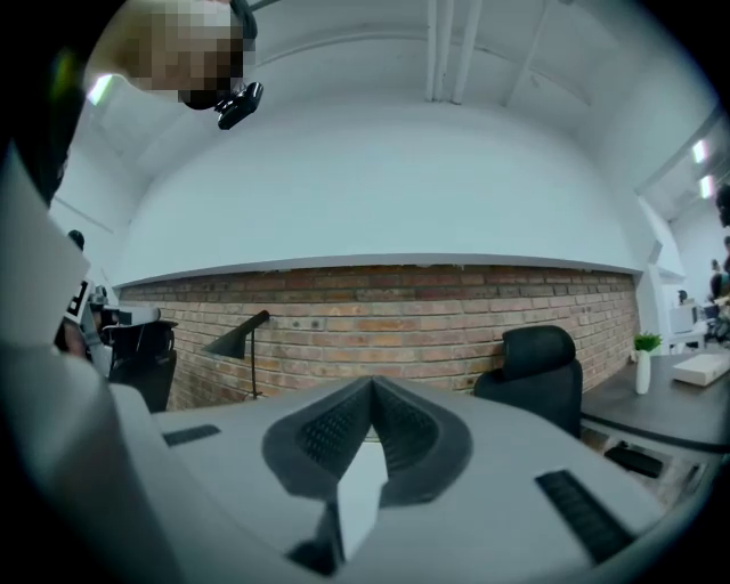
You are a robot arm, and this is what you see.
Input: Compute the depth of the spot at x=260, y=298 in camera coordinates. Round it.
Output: About 0.72 m
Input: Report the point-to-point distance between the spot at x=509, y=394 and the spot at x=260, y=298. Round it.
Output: About 1.09 m
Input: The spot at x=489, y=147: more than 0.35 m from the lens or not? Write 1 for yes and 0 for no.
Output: 1
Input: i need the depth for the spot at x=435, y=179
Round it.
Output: About 0.65 m
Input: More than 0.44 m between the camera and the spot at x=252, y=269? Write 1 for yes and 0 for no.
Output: 1
